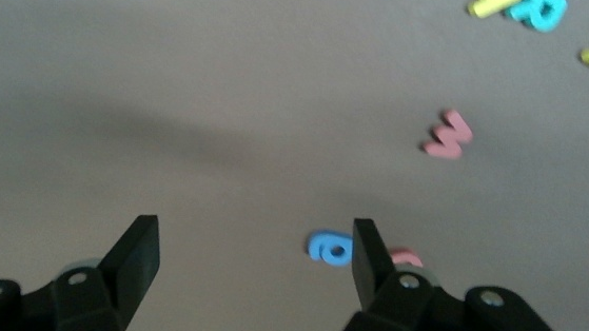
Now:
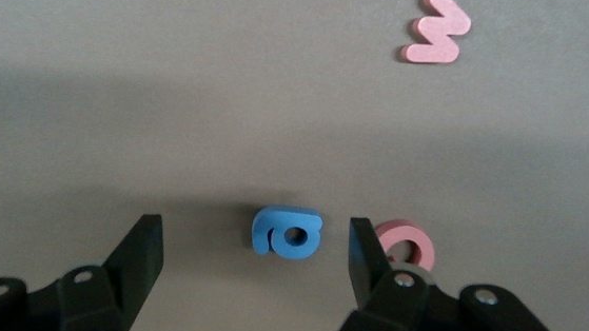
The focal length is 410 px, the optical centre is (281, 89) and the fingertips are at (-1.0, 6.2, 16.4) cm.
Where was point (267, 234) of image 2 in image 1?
[319, 248]
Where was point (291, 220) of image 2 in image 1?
[335, 241]
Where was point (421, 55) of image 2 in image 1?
[436, 149]
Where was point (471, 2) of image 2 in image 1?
[476, 123]
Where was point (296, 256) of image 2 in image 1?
[337, 264]
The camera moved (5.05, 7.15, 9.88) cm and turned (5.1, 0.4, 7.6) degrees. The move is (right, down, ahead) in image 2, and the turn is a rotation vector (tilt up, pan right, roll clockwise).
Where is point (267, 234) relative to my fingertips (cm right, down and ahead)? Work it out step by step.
Same point in image 1: (319, 248)
Lens distortion: small
Corrected for the turn = (319, 248) rotated by (-5.1, -0.4, -7.6) degrees = (342, 285)
Parallax in x = 342 - 267 = 75 px
Pixels from centre = 342 - 281 = 61 px
Depth = (focal length × move right - pixels from centre × move ahead) / parallax = (410 × 5.05 - 61 × 9.88) / 75 = (2070.5 - 602.68) / 75 = 1467.82 / 75 = 19.6 cm
Right of the camera = (x - centre x) × depth / focal length = (267 - 281) × 19.6 / 410 = -0.7 cm
Down from the camera = (y - centre y) × depth / focal length = (234 - 89) × 19.6 / 410 = 6.9 cm
Offset = (right, down, depth) - fingertips = (-0.7, 6.9, 19.6) - (-1.0, 6.2, 16.4) = (0.3, 0.7, 3.2) cm
If I closed now, would that point be between the fingertips? no
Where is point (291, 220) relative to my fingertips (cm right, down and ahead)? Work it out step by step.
Same point in image 1: (335, 241)
Lens distortion: small
Corrected for the turn = (335, 241) rotated by (-5.1, -0.4, -7.6) degrees = (357, 275)
Parallax in x = 357 - 291 = 66 px
Pixels from centre = 357 - 281 = 76 px
Depth = (focal length × move right - pixels from centre × move ahead) / parallax = (410 × 5.05 - 76 × 9.88) / 66 = (2070.5 - 750.88) / 66 = 1319.62 / 66 = 20.0 cm
Right of the camera = (x - centre x) × depth / focal length = (291 - 281) × 20.0 / 410 = 0.5 cm
Down from the camera = (y - centre y) × depth / focal length = (220 - 89) × 20.0 / 410 = 6.4 cm
Offset = (right, down, depth) - fingertips = (0.5, 6.4, 20.0) - (-1.0, 6.2, 16.4) = (1.5, 0.2, 3.6) cm
If I closed now, would that point be between the fingertips? no
